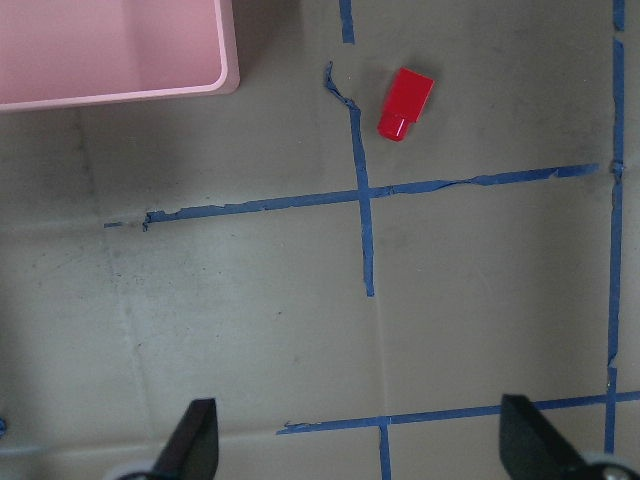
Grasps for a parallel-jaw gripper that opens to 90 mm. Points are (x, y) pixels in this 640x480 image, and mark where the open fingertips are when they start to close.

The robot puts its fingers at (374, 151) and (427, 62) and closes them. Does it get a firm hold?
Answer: Yes

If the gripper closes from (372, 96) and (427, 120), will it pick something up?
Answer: Yes

